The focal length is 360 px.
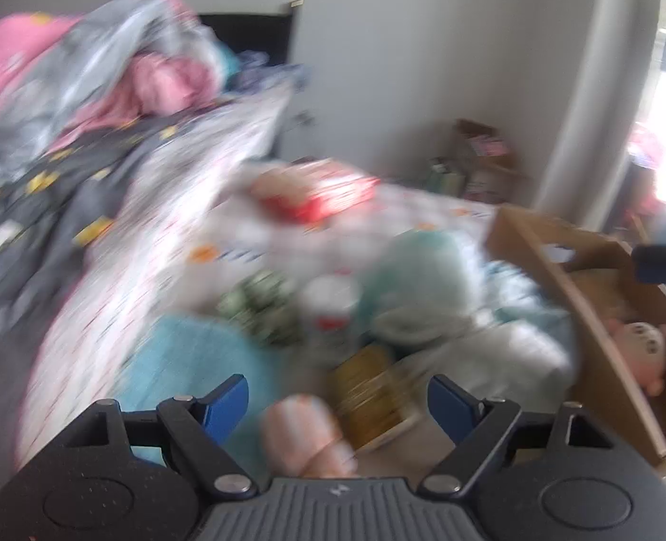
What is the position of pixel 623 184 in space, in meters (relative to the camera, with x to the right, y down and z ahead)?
(1.674, -0.539, 1.499)

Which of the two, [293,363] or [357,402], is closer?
[357,402]

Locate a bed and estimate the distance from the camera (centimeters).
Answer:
[64, 196], 43.6 centimeters

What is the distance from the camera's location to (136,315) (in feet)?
0.885

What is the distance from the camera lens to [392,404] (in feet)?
0.798

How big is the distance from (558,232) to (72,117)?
40.49 inches

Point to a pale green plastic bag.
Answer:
[430, 282]

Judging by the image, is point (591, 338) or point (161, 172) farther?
point (161, 172)

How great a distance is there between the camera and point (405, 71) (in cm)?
175.4

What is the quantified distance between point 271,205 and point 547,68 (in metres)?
1.831

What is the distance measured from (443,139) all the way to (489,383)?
2.033m

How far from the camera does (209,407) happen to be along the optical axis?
0.097 metres

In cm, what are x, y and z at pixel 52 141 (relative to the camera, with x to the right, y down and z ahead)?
(-64.2, -31.1, 58.5)

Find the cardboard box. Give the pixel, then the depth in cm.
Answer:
[568, 300], 28.6 cm

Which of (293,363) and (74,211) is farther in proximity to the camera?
(74,211)

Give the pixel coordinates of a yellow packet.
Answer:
[373,396]

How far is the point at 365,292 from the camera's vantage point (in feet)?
1.130

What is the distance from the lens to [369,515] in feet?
0.162

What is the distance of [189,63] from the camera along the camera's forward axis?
881 millimetres

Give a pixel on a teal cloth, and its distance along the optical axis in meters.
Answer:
(191, 359), 0.280 meters

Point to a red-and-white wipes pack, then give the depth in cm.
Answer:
(320, 192), 52.6 cm

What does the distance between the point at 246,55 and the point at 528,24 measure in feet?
5.334

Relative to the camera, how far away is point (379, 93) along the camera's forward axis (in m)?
1.834
